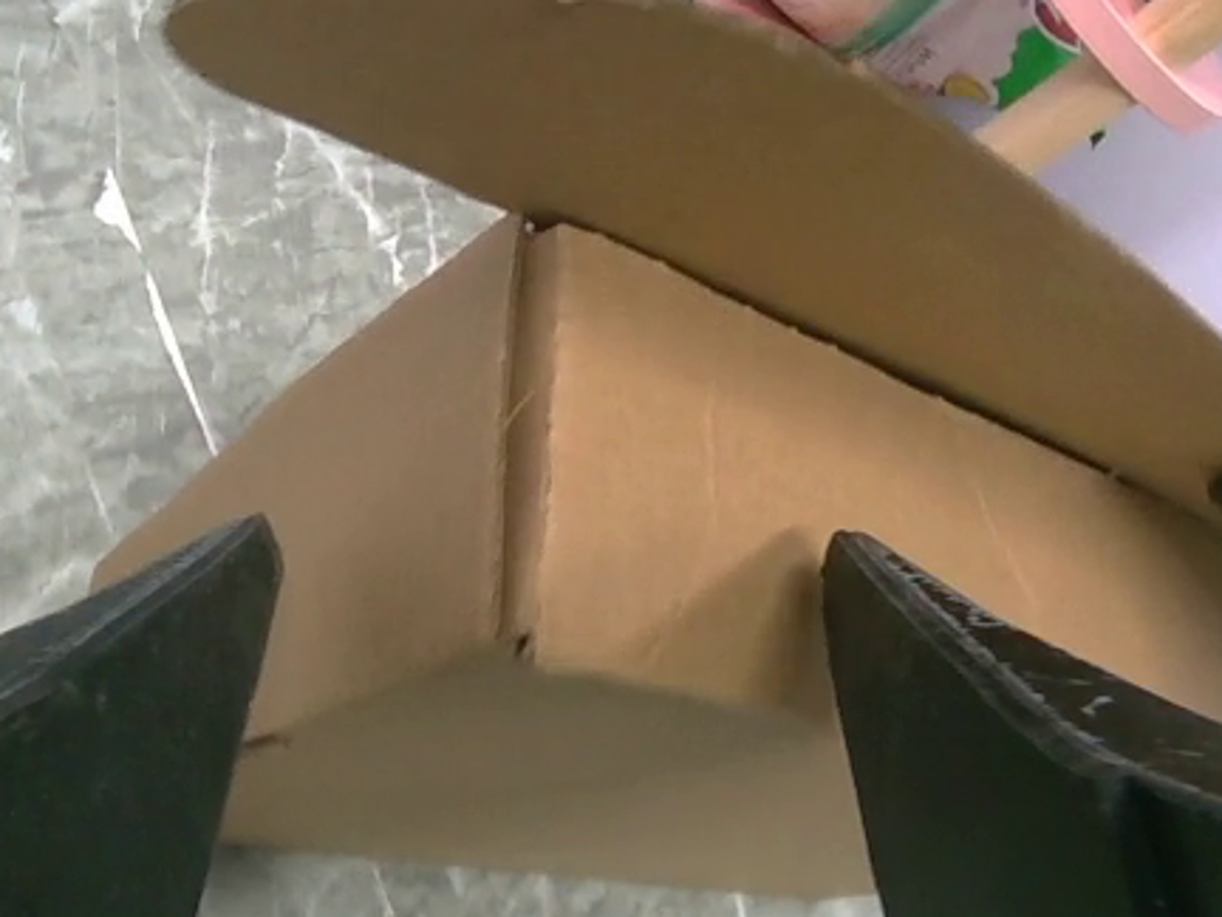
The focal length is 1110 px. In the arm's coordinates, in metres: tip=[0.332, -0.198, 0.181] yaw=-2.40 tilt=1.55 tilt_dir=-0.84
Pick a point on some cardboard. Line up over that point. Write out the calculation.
Cardboard: pixel (765, 315)
Where the gripper would land: (543, 551)
Offset right in the picture ≈ 0.020 m
Offset up in the picture ≈ 0.036 m
Picture right, in the arm's axes = (cos(yaw), sin(yaw)) = (cos(-2.40), sin(-2.40)) = (-0.737, -0.675)
Picture up, in the arm's axes = (-sin(yaw), cos(yaw)) = (0.675, -0.737)
Move = offset right * picture right + offset up * picture up = 0.020 * (-0.737, -0.675) + 0.036 * (0.675, -0.737) = (0.010, -0.040) m
Target = tip + move = (0.332, -0.198) + (0.010, -0.040) = (0.342, -0.238) m
Distance to move = sqrt(0.010^2 + (-0.040)^2) = 0.041 m
Lined up before the move (within 0.02 m)? 0.041 >= 0.02, so no
